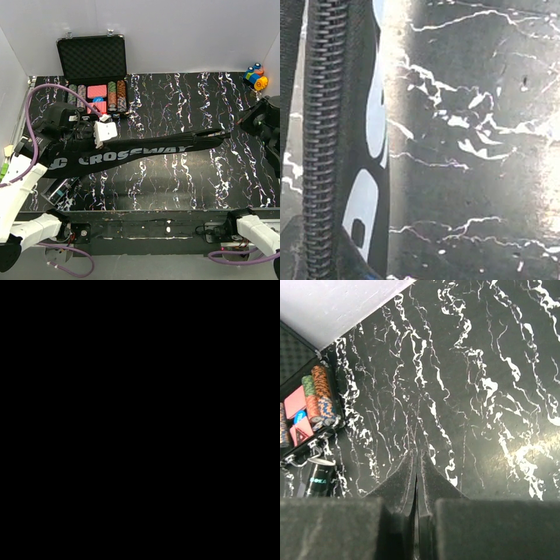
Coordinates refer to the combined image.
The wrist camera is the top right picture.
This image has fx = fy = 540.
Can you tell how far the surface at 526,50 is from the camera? roughly 0.406 m
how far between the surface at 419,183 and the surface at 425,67 roughly 0.084 m
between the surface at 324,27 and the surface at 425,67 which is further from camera the surface at 425,67
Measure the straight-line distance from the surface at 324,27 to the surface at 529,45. roughly 0.329 m
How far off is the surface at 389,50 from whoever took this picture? roughly 0.407 m
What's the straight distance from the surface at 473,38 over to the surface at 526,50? roughly 0.038 m
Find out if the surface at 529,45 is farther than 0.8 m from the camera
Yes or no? no
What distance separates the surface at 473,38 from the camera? roughly 0.407 m
